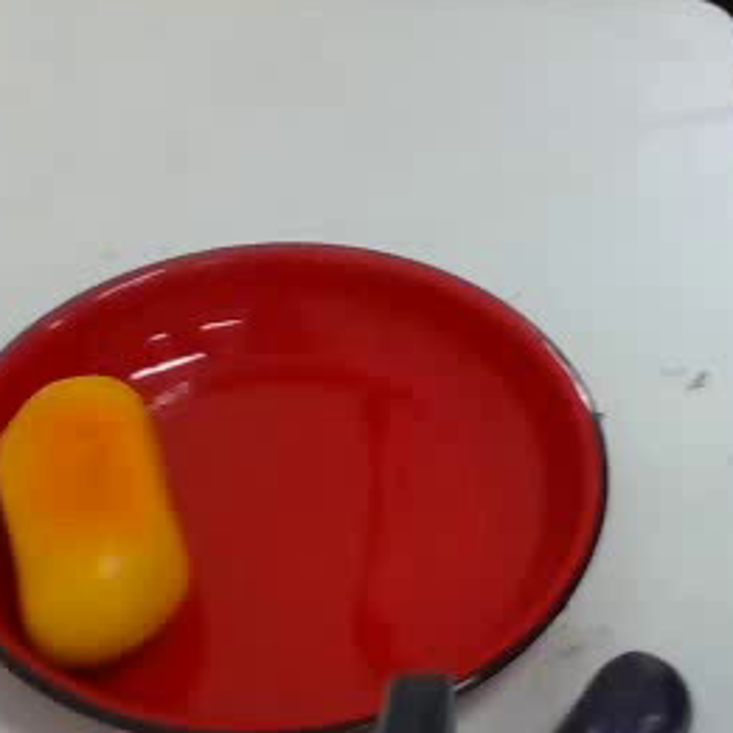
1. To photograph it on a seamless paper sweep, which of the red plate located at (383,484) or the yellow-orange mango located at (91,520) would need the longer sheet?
the red plate
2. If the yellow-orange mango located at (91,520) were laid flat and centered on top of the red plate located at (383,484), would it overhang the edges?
no
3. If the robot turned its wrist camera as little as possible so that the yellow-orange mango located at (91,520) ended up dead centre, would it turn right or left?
left
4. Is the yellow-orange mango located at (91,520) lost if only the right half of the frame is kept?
yes
